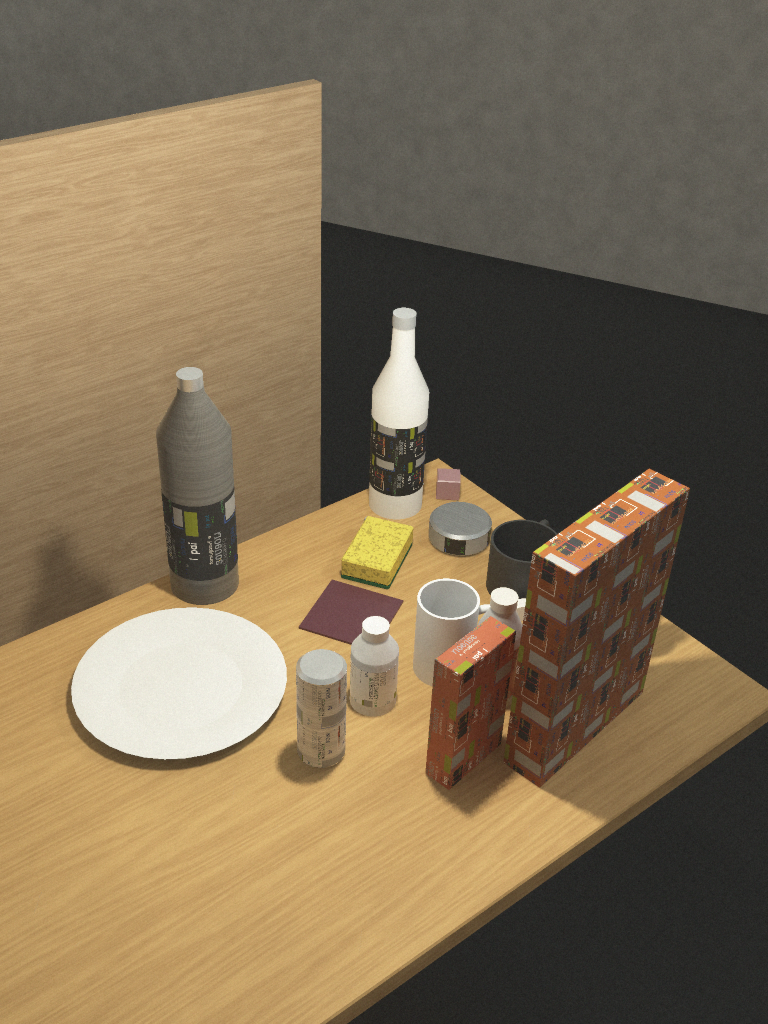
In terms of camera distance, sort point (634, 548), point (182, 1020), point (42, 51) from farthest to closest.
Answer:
point (42, 51)
point (634, 548)
point (182, 1020)

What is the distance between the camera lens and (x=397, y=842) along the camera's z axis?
3.951 feet

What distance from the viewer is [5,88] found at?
16.123ft

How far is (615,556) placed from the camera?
114.1 cm

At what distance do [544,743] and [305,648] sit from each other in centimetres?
34.1

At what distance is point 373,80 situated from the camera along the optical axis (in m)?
4.236

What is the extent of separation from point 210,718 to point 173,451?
0.308 meters

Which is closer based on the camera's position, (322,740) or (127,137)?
(322,740)

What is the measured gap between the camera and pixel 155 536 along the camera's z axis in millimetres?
1924

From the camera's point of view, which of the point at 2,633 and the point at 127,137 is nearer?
the point at 127,137

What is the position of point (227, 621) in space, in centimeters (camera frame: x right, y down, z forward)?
(-19.2, 13.5, 144.3)

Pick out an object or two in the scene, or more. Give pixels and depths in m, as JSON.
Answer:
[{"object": "box", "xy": [469, 701], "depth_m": 1.201}, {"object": "bottle", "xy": [399, 426], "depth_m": 1.554}]

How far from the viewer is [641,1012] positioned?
1.991m

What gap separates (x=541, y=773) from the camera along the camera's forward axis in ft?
4.114

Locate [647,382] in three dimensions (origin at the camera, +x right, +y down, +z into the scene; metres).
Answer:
(0.831, -0.409, 3.705)

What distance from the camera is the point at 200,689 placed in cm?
136.3

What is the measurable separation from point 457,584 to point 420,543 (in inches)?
9.29

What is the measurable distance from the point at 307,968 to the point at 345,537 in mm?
651
